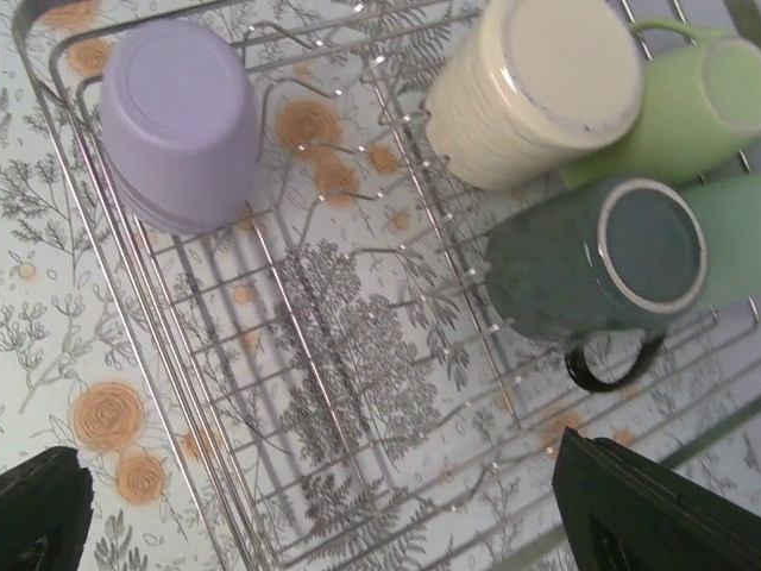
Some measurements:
> If something is placed just right of the pale green cup near (711,82) in the picture, is it on the side of the pale green cup near (711,82) that faces the lavender cup near (178,104)?
no
> Which direction in the camera image, right or left, would you advise sending the gripper so it ends up nearer the lavender cup near (178,104)?
left
> Suppose a half-photo thumbnail must exclude the pale green cup near (711,82). Which half, left or right, should it show?
left
